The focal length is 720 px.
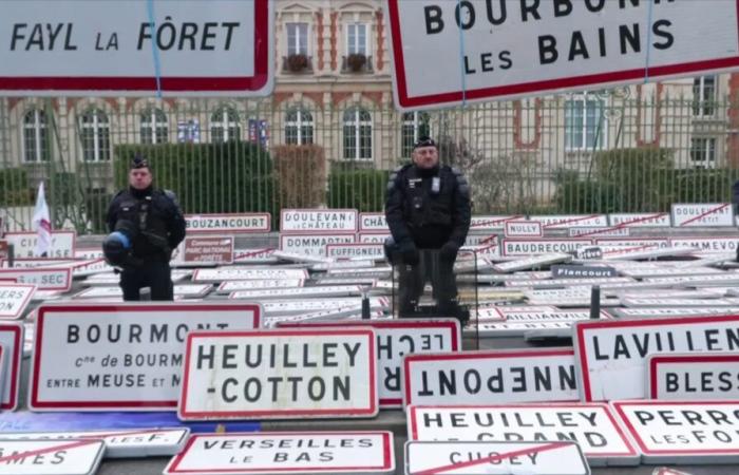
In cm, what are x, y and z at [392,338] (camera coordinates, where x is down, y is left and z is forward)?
(60, -13, 429)

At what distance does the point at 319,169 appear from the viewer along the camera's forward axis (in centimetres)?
1577

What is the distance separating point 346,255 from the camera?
1243 centimetres

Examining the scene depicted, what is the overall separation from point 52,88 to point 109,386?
5.72 ft

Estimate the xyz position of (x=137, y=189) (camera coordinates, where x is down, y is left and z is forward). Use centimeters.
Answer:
(-44, 211, 656)

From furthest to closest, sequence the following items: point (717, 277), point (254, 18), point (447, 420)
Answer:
point (717, 277), point (447, 420), point (254, 18)

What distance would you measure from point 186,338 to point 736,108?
47.5ft

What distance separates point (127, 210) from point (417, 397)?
3.60 meters

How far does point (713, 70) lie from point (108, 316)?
3.37 meters

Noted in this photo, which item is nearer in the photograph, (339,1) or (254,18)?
(254,18)

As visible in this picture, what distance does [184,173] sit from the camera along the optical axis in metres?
15.6

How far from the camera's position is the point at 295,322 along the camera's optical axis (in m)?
5.77

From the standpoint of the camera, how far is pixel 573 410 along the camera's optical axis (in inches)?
146

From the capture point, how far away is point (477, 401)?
156 inches

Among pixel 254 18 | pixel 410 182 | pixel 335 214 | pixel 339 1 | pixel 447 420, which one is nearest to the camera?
pixel 254 18

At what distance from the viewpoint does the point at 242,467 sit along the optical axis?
320 cm

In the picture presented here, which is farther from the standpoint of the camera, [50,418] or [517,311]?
[517,311]

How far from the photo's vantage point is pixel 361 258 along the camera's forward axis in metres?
12.1

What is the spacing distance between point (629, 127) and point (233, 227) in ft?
28.1

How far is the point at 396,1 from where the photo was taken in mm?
3299

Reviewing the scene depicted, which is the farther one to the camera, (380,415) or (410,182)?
(410,182)

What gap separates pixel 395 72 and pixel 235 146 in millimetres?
12324

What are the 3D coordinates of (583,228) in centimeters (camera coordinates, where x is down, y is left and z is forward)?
(-18, -436, 1473)
